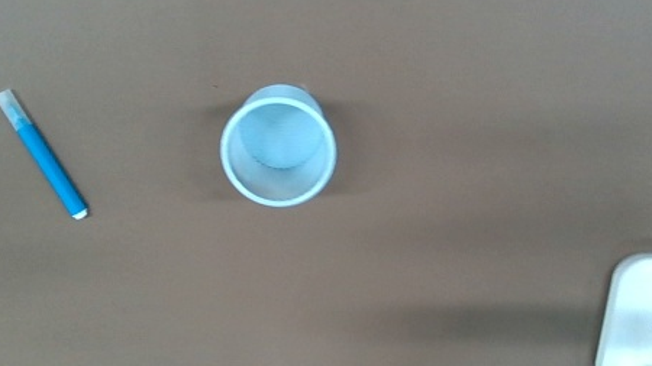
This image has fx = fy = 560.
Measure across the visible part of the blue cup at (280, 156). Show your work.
Physical size ≈ 9.5 cm
Edge pixels: (251, 97), (303, 202)
Size in the image = √((303 - 251)² + (202 - 97)²) = 117 px
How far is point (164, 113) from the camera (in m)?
0.53
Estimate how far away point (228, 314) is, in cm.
60.9
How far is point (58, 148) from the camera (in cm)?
53.1
